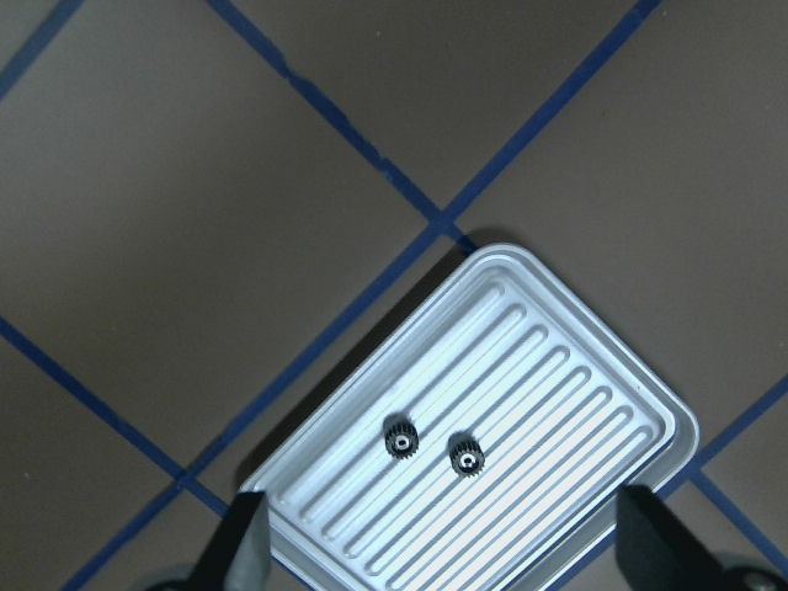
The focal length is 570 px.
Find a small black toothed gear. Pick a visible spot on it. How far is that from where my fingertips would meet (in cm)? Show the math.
Where the fingertips would meet: at (438, 501), depth ≈ 16.0 cm
Small black toothed gear: at (400, 436), depth ≈ 36.1 cm
Forward = object depth - fingertip depth = 36.1 - 16.0 = 20.1 cm
Right of the fingertips ≈ -0.9 cm
Down from the fingertips ≈ 3.1 cm
Distance = √(forward² + right² + down²) = √(20.1² + (-0.9)² + 3.1²) = 20.4 cm
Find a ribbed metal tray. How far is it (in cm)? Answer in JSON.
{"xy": [501, 360], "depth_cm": 36.3}
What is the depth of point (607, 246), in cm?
35.2
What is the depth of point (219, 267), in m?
0.355
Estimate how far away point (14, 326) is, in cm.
36.2
